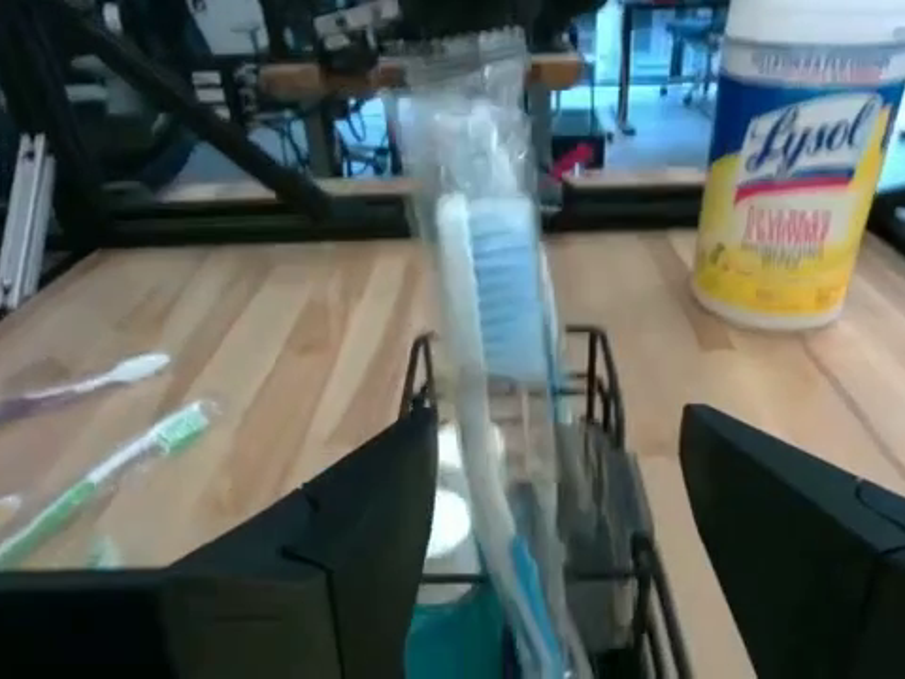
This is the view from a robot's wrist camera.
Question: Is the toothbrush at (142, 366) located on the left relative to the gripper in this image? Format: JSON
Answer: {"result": true}

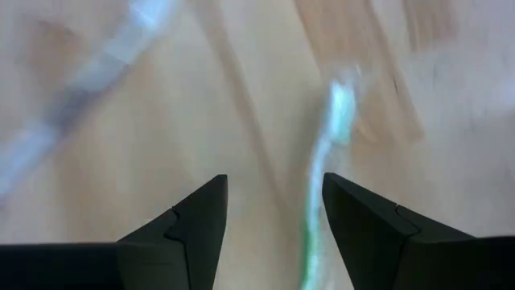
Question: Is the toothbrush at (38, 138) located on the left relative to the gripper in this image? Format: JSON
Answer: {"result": true}

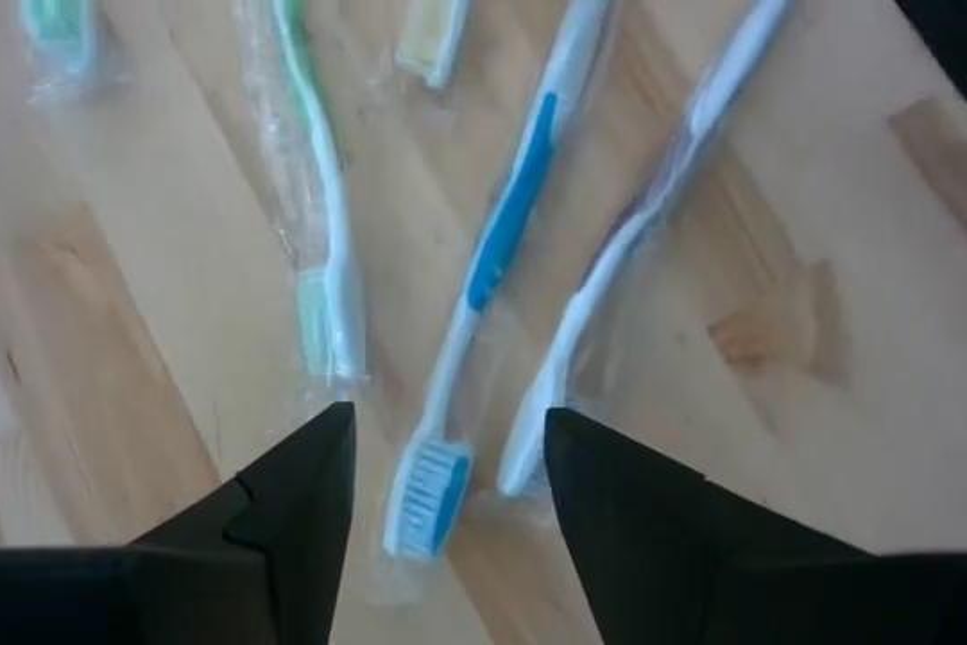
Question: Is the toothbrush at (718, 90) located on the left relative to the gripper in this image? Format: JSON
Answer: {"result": false}

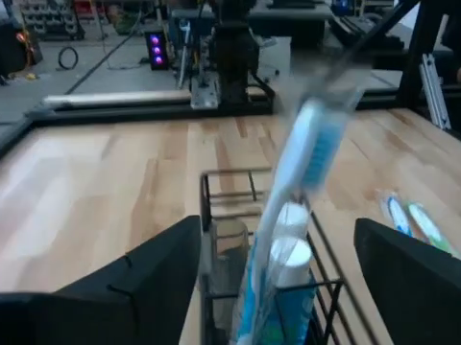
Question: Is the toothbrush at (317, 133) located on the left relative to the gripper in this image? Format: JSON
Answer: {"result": false}

